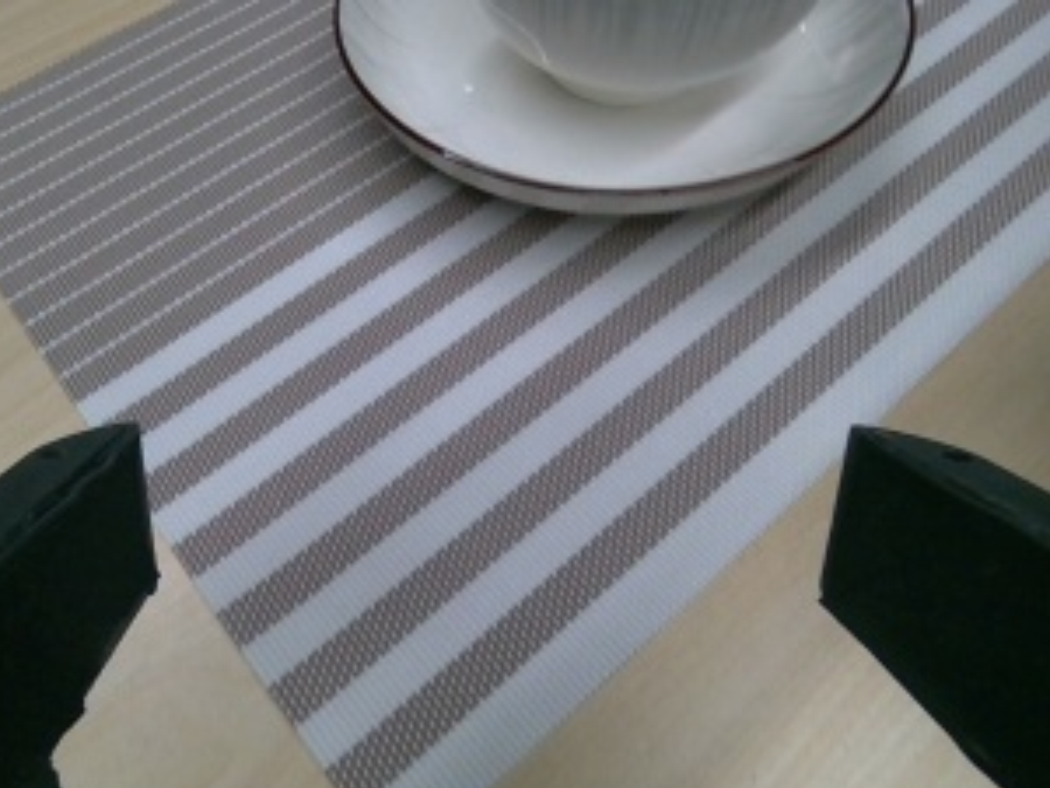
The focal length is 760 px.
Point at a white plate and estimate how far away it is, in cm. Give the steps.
Pixel: (561, 152)
Edge pixels: (376, 106), (876, 106)
Size in pixels = 876 − 376 = 500 px
True size ≈ 14.6 cm
Distance = focal length × true size / size in pixels = 760 × 14.6 / 500 = 22.2 cm
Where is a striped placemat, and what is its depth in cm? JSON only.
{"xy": [488, 404], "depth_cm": 21.1}
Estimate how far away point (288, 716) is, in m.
0.175
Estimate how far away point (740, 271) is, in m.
0.226
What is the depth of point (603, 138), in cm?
24.9
